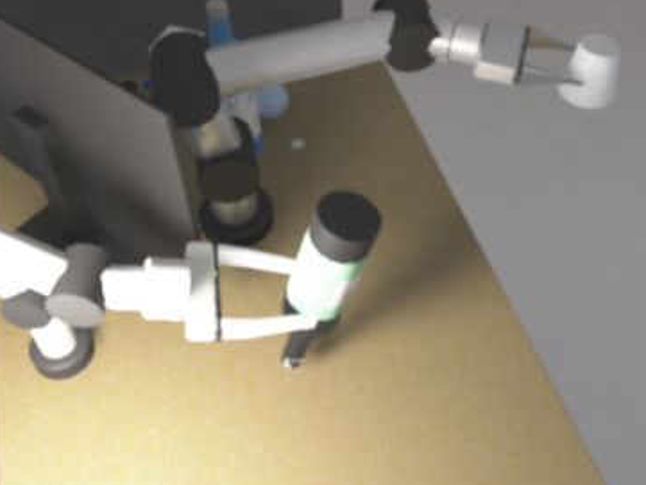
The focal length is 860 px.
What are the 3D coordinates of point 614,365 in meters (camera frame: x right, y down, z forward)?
(0.639, 0.269, 1.897)

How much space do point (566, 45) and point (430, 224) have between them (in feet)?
1.128

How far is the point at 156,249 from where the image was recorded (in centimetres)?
120.7

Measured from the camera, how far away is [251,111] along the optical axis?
55.13 inches

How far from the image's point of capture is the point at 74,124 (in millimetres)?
1107

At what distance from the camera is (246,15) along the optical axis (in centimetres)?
184.3

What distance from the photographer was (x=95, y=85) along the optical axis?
988mm

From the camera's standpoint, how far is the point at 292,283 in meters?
1.043

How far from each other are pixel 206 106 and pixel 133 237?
0.771 ft

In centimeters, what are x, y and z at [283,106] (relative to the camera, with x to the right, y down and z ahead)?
(-6.9, -24.0, 150.6)

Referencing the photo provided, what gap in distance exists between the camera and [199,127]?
3.851ft

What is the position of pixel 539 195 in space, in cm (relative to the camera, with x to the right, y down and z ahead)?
(55.9, -12.1, 221.2)

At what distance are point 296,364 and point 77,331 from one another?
31.8 cm

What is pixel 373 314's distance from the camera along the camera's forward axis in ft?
4.154

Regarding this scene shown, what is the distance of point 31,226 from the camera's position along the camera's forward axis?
1.391 metres

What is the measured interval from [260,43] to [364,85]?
44.9cm
